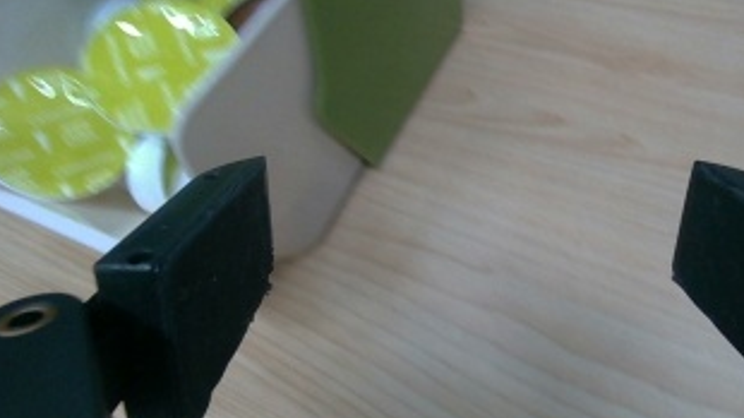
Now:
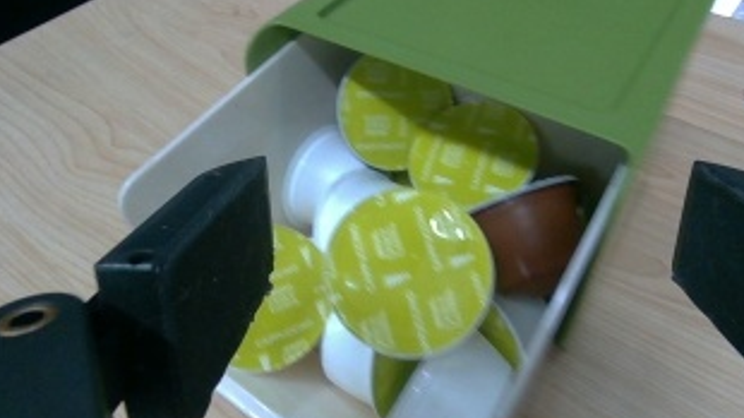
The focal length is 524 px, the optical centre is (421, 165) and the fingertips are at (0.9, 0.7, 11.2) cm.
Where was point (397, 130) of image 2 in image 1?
out of view
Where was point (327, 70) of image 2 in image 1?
out of view
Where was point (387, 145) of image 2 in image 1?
out of view
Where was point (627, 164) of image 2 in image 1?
out of view
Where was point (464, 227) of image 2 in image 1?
[216, 27]
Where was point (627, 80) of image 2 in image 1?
out of view
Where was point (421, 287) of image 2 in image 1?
[175, 78]
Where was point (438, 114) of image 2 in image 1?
out of view
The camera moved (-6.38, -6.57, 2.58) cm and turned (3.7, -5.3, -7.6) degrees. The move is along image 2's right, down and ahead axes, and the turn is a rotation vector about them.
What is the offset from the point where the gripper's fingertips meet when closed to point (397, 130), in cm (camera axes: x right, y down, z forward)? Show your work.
Same point in image 1: out of view, so can't triangulate
Estimated depth ≈ 22.3 cm
Right of the camera = (x - centre x) · depth / focal length = (397 - 421) · 22.3 / 524 = -1.0 cm
Down from the camera = (y - centre y) · depth / focal length = (130 - 165) · 22.3 / 524 = -1.5 cm
Offset = (right, down, depth) - fingertips = (-1.0, -1.5, 22.3) - (0.9, 0.7, 11.2) = (-1.9, -2.2, 11.1) cm
Between the fingers? no
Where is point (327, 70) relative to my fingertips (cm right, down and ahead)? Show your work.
Same point in image 1: out of view, so can't triangulate
Estimated depth ≈ 22.7 cm
Right of the camera = (x - centre x) · depth / focal length = (327 - 421) · 22.7 / 524 = -4.1 cm
Down from the camera = (y - centre y) · depth / focal length = (70 - 165) · 22.7 / 524 = -4.1 cm
Offset = (right, down, depth) - fingertips = (-4.1, -4.1, 22.7) - (0.9, 0.7, 11.2) = (-5.0, -4.8, 11.5) cm
Between the fingers? no
